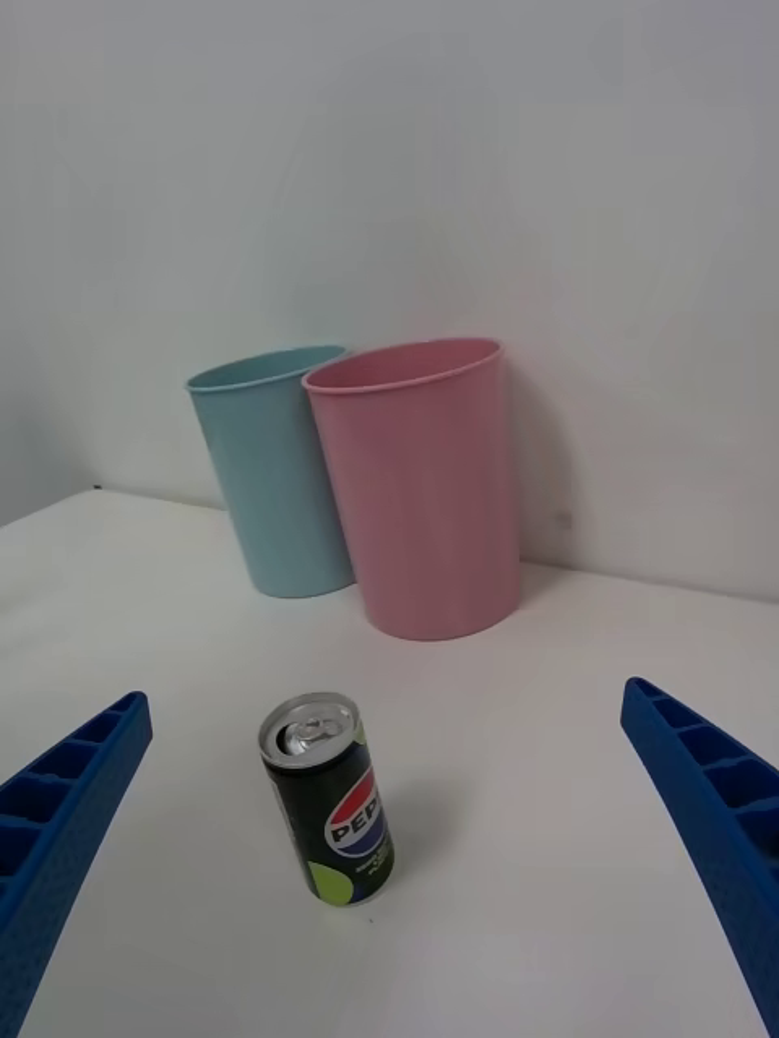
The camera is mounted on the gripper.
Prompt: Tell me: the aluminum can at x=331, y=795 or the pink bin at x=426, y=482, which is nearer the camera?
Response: That would be the aluminum can.

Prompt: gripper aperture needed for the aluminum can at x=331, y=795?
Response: Looks like 4.9 cm.

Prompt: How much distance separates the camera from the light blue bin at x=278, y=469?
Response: Maybe 58.3 cm.

